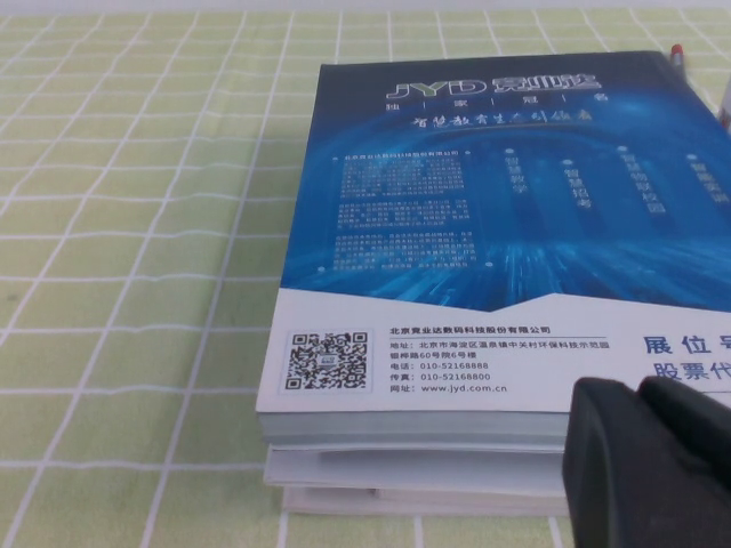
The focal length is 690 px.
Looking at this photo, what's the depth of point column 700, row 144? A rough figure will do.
Maybe 341 mm.
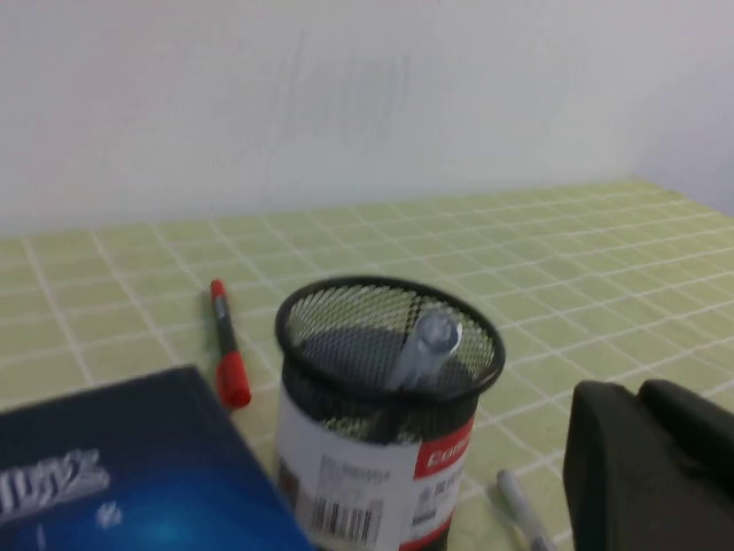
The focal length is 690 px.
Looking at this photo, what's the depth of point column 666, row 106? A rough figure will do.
Maybe 879 mm.
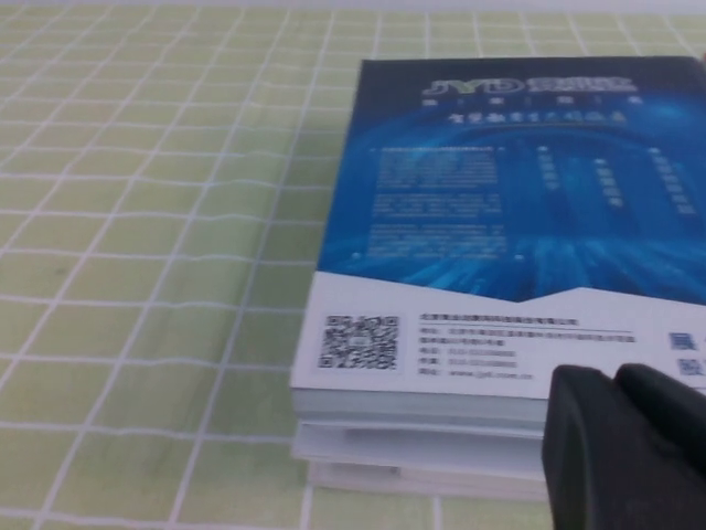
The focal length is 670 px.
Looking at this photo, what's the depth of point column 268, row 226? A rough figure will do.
Maybe 403 mm.
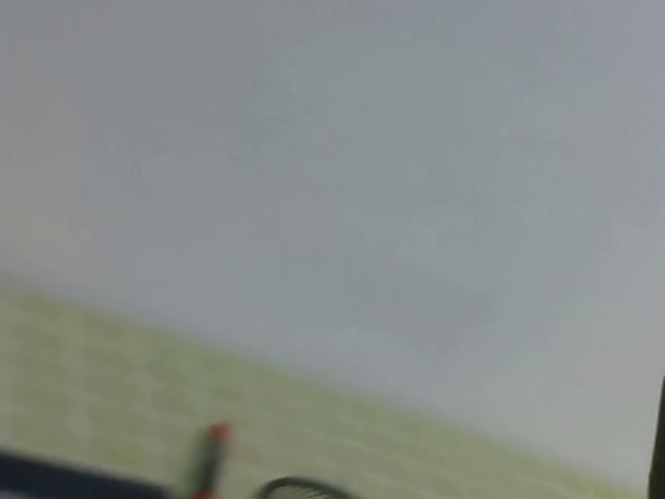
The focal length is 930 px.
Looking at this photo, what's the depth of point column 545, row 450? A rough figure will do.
Maybe 717 mm.
